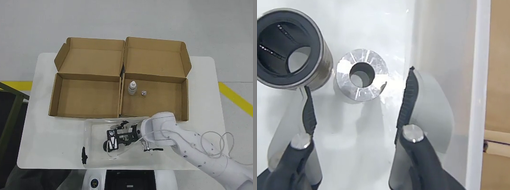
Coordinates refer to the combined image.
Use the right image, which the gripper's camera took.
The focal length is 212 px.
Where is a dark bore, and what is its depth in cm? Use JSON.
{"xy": [285, 50], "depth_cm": 17.0}
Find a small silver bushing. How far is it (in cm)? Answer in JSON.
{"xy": [361, 76], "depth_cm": 16.1}
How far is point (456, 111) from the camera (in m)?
0.13
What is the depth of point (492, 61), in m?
0.21
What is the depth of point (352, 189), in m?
0.20
